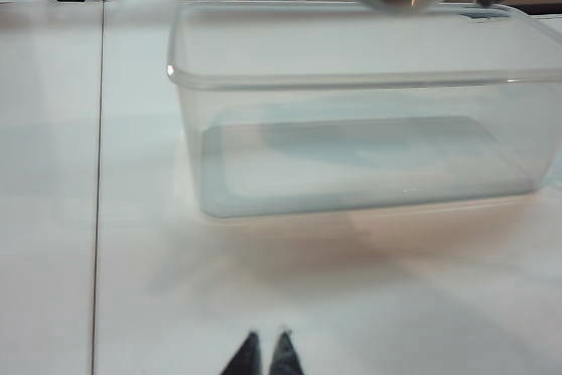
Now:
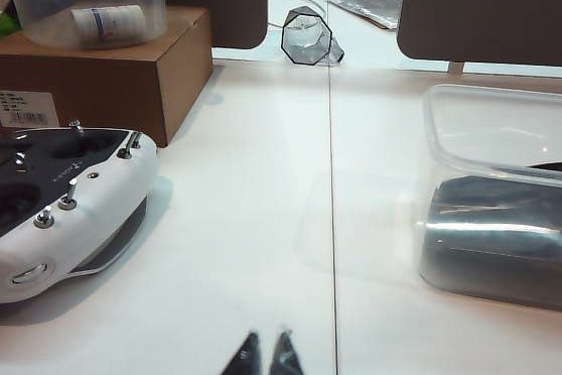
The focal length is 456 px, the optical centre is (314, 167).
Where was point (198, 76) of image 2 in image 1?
out of view
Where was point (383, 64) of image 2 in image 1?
out of view
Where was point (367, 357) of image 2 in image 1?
[135, 307]
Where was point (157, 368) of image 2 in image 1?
out of view
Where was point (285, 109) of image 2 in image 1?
[45, 55]
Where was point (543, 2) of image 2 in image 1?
out of view
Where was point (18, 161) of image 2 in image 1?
out of view
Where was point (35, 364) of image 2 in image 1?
out of view
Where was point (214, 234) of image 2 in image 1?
out of view
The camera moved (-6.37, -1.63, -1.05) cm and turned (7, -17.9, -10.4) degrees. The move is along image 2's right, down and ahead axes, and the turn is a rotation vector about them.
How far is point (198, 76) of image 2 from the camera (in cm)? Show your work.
Match in image 1: out of view, so can't triangulate
Depth by eye ≈ 57.6 cm
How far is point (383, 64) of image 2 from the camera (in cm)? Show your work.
Match in image 1: out of view, so can't triangulate
Depth by eye ≈ 74.3 cm
